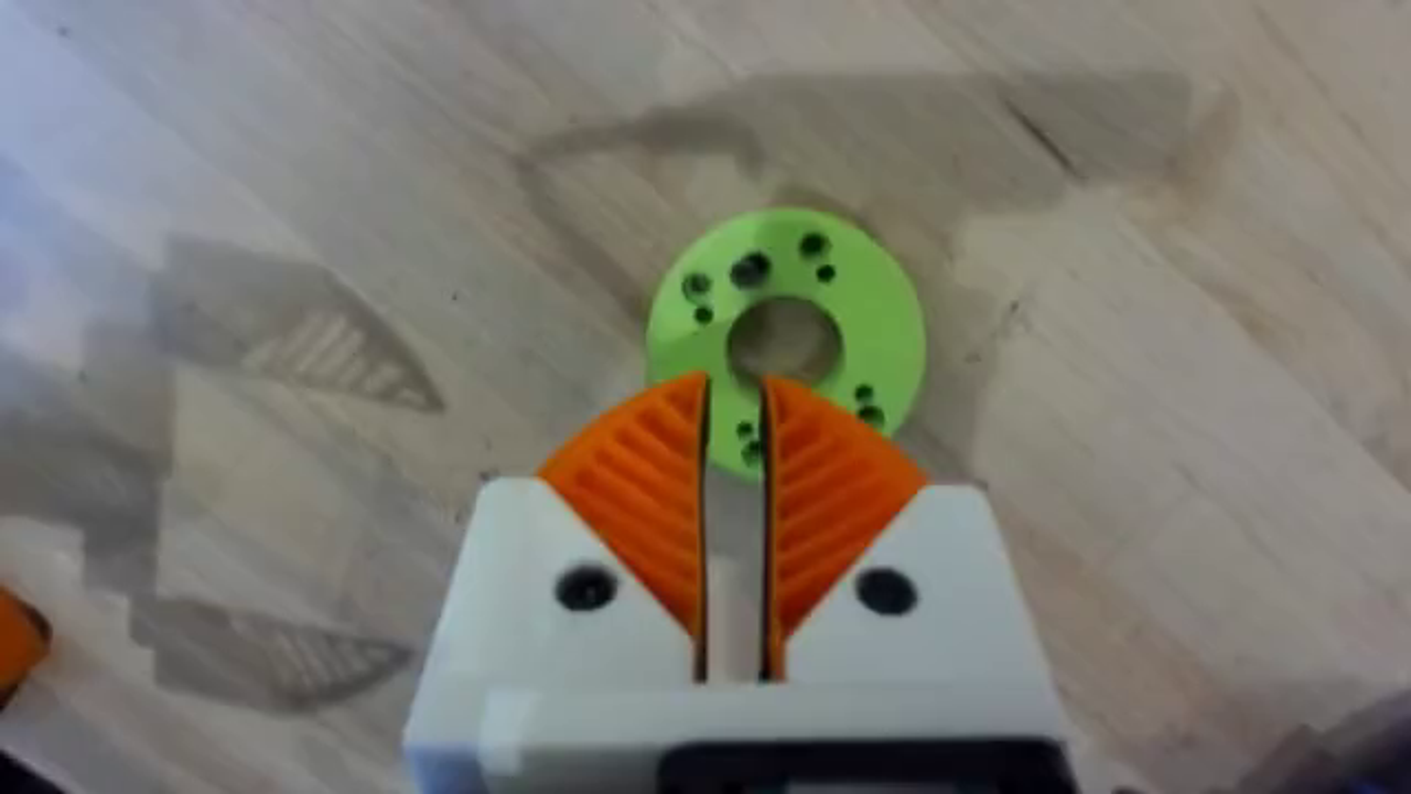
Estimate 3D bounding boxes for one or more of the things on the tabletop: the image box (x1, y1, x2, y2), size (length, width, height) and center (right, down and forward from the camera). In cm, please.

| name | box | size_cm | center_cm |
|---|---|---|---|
| green plastic disc | [648, 210, 926, 479] | [8.6, 7.4, 3.9] | [2.5, -2.1, 25.6] |

